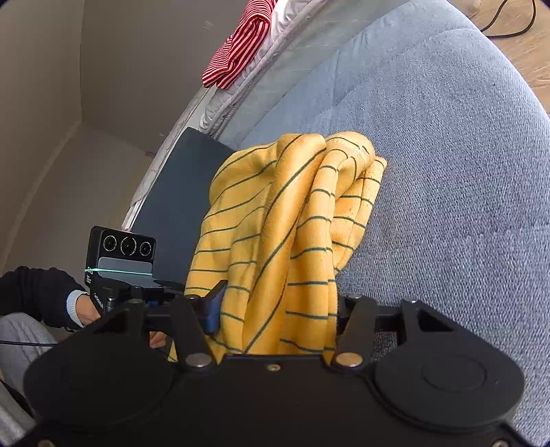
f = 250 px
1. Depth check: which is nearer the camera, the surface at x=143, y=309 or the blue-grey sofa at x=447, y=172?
The surface at x=143, y=309.
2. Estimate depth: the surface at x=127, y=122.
331.9 centimetres.
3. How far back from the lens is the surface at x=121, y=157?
371.3 centimetres.
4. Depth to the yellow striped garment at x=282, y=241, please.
10.2 centimetres.
